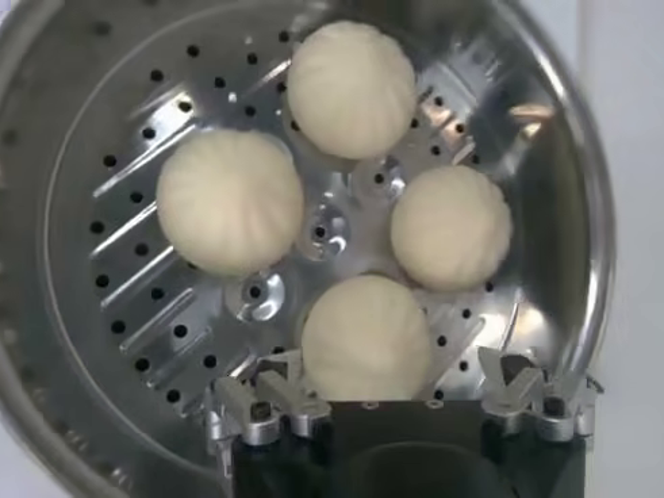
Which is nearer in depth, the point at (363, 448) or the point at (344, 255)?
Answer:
point at (363, 448)
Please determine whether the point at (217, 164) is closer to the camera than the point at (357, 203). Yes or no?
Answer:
Yes.
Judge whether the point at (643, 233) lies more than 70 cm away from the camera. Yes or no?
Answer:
No.
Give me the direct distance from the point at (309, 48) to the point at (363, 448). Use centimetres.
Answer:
19.9
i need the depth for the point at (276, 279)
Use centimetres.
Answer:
26.0
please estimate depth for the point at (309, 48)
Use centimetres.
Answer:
24.1
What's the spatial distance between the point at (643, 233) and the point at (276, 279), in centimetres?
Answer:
41.1
